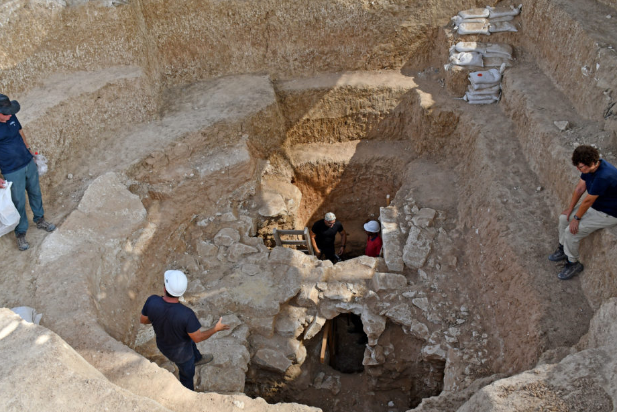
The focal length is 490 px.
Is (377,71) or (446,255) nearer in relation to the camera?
(446,255)

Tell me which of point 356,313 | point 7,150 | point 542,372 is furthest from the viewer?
point 356,313

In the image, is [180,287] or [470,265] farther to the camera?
[470,265]

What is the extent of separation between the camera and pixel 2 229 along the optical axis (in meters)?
5.22

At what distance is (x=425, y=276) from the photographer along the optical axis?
20.7 ft

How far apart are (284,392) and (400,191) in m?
3.56

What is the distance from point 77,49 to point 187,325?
5126 millimetres

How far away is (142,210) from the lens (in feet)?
20.7

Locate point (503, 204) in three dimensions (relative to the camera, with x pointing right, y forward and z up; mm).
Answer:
(2414, 6075, 12)

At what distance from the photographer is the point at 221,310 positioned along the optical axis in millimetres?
5965

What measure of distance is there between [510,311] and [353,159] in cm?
425

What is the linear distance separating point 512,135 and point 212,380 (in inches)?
208

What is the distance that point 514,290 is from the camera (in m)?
5.29

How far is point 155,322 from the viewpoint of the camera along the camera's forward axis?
430 centimetres

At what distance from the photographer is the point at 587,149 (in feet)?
14.0

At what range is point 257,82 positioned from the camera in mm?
8641

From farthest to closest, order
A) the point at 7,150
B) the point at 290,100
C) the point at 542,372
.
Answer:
the point at 290,100 → the point at 7,150 → the point at 542,372

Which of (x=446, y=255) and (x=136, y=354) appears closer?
(x=136, y=354)

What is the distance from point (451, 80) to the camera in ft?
26.9

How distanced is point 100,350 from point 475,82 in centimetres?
656

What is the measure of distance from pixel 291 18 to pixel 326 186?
3.01 metres

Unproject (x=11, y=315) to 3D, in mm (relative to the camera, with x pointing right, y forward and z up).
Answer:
(-2415, 3993, -885)

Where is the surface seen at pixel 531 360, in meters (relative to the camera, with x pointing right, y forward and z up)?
(2.10, 4.63, -1.46)
